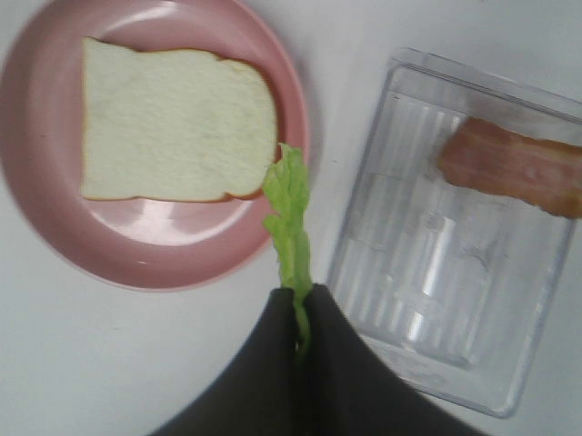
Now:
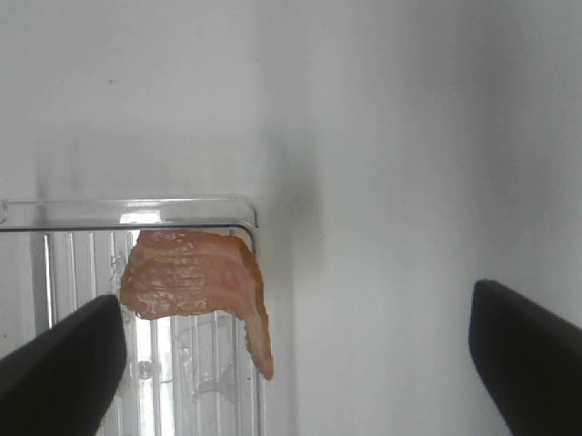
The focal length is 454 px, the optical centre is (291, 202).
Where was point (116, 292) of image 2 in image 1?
[432, 154]
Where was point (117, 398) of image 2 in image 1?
[405, 233]
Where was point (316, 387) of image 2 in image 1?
[557, 278]
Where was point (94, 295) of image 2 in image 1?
[413, 150]
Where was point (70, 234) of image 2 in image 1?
[413, 100]
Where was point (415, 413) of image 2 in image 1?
out of view
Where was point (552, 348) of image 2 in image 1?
on the gripper
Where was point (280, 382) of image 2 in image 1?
[531, 266]
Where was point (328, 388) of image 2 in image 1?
[566, 282]
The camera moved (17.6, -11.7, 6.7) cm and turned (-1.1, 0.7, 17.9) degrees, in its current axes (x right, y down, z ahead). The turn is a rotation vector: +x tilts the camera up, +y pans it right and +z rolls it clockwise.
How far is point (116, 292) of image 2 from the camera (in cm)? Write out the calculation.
Match in image 1: (432, 154)
Lens distortion: small
Corrected for the turn = (432, 154) rotated by (1.1, -0.7, -17.9) degrees = (404, 105)
Parallax in x = 404 − 116 = 288 px
Pixels from centre = 404 − 291 = 113 px
Depth = (focal length × move right − pixels from centre × move ahead) / parallax = (454 × 17.6 − 113 × 6.7) / 288 = (7990.4 − 757.1) / 288 = 7233.3 / 288 = 25.1 cm
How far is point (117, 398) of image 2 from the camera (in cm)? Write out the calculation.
Match in image 1: (405, 233)
Lens distortion: small
Corrected for the turn = (405, 233) rotated by (1.1, -0.7, -17.9) degrees = (402, 189)
Parallax in x = 402 − 117 = 285 px
Pixels from centre = 402 − 291 = 111 px
Depth = (focal length × move right − pixels from centre × move ahead) / parallax = (454 × 17.6 − 111 × 6.7) / 285 = (7990.4 − 743.7) / 285 = 7246.7 / 285 = 25.4 cm
